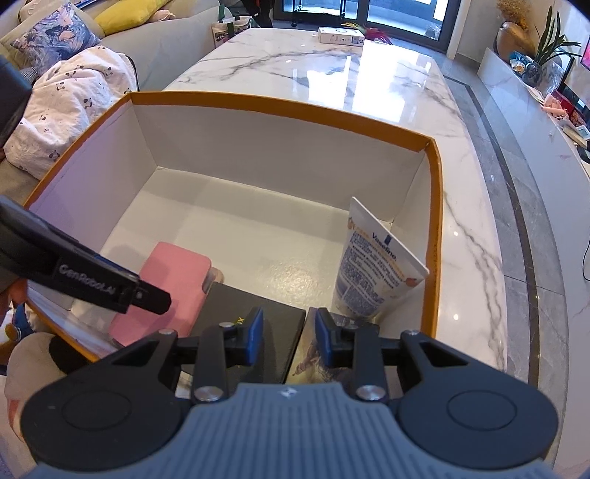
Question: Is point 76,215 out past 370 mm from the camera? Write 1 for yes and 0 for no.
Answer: 0

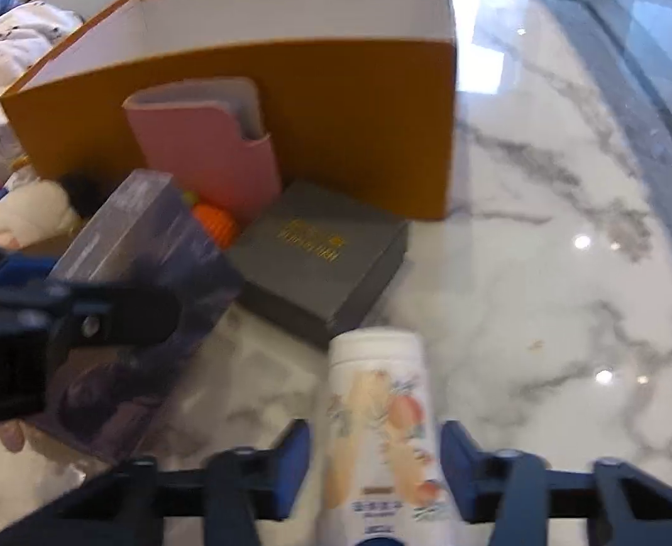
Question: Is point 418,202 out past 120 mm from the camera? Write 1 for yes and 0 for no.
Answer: 1

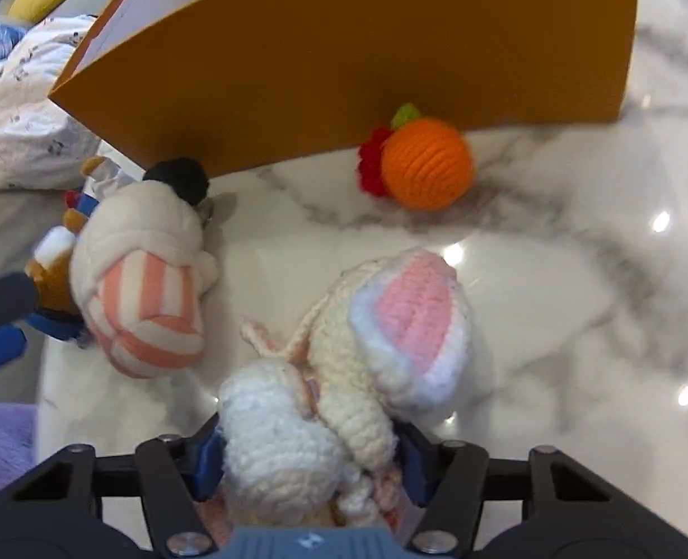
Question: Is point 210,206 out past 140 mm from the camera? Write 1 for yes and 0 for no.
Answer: 1

